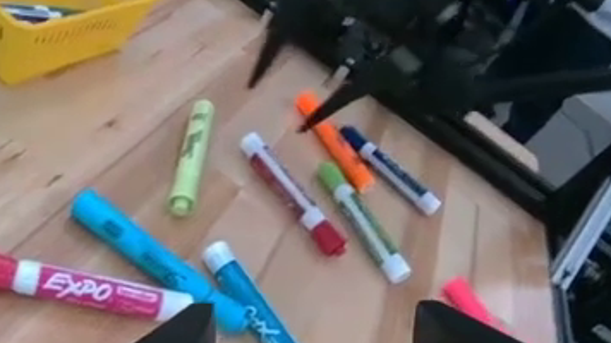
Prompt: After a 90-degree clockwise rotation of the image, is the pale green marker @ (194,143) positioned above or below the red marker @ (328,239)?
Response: above

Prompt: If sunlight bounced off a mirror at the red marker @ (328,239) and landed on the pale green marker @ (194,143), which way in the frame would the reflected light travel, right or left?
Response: left

